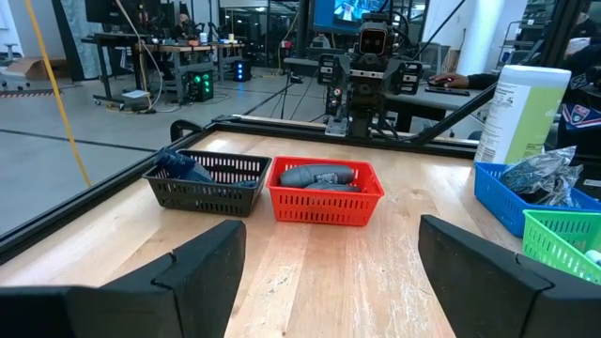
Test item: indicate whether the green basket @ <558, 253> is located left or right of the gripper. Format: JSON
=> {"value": "right"}
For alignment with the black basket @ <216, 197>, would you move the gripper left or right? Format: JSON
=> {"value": "left"}
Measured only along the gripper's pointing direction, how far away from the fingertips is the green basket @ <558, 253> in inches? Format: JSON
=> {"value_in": 6.9}
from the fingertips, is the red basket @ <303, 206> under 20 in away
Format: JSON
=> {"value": true}
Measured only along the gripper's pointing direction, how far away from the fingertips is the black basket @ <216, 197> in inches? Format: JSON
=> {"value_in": 10.8}
